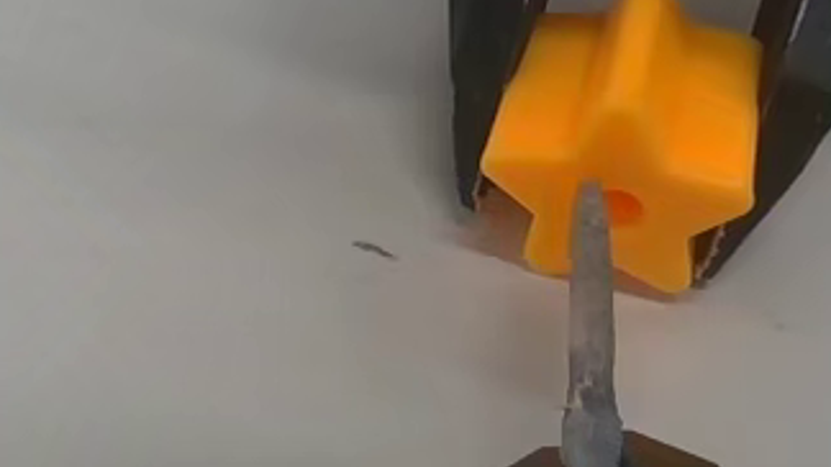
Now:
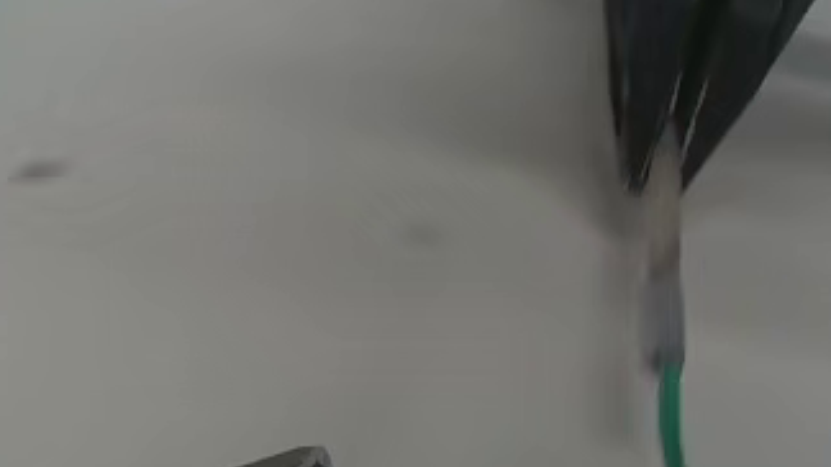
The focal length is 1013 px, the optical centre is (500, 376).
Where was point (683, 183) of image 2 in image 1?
moved
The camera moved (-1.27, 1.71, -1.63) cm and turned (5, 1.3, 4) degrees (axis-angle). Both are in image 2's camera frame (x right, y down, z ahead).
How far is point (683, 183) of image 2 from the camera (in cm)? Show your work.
In image 1: it moved, so can't triangulate
Estimated depth: about 16.1 cm
